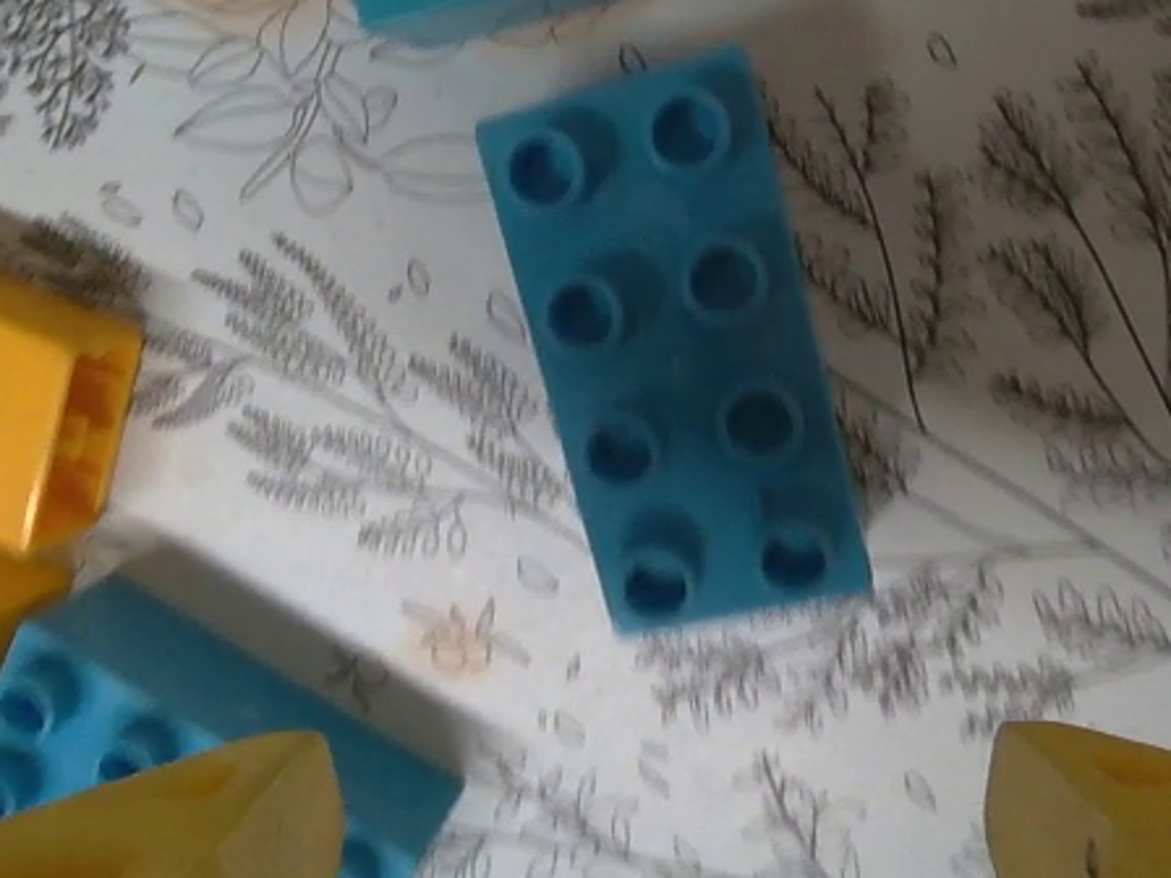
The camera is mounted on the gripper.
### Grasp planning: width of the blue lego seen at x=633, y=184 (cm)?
Approximately 3.0 cm.

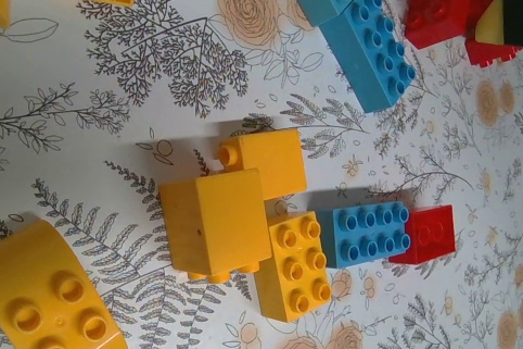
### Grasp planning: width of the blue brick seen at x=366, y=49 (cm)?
Approximately 3.6 cm.

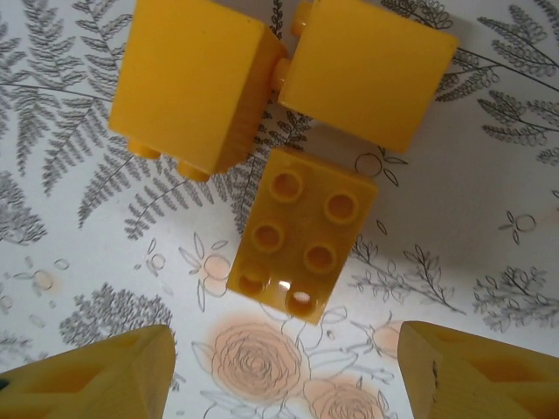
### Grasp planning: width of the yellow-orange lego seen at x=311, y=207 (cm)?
Approximately 3.0 cm.

